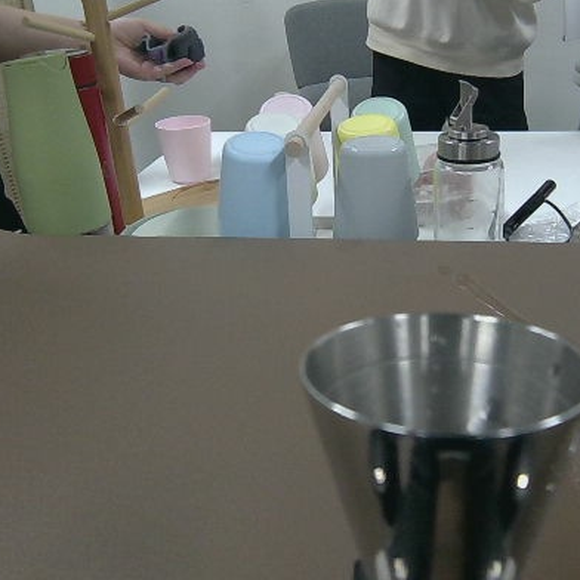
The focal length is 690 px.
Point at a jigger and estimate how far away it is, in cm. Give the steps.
Pixel: (459, 483)
Edge pixels: (324, 446), (573, 446)
Size in the image = 573 − 324 = 249 px
Actual size ≈ 6.7 cm
Distance from the camera = focal length × actual size / size in the image = 690 × 6.7 / 249 = 18.6 cm
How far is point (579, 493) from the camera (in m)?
0.287
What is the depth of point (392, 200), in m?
0.558
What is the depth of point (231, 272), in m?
0.481
